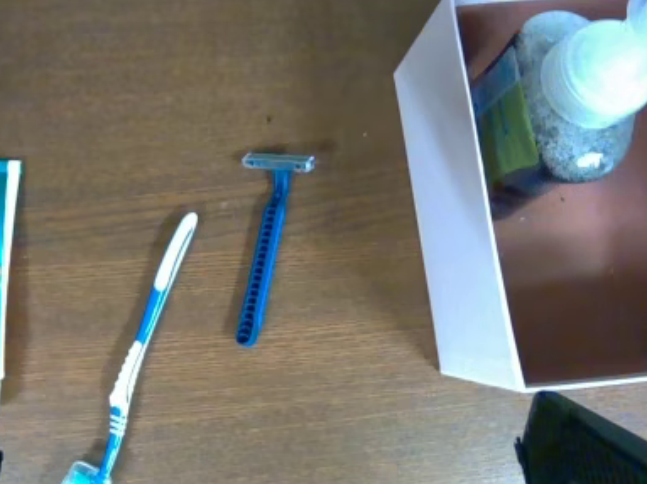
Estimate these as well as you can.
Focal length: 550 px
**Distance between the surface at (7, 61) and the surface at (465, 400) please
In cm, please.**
Around 34.6 cm.

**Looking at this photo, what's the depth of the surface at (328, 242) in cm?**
Around 33.4 cm.

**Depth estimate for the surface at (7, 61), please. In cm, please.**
Around 31.9 cm.

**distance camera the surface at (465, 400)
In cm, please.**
Around 33.2 cm.

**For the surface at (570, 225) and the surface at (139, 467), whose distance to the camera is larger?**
The surface at (570, 225).

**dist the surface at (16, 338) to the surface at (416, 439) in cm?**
Around 23.6 cm.

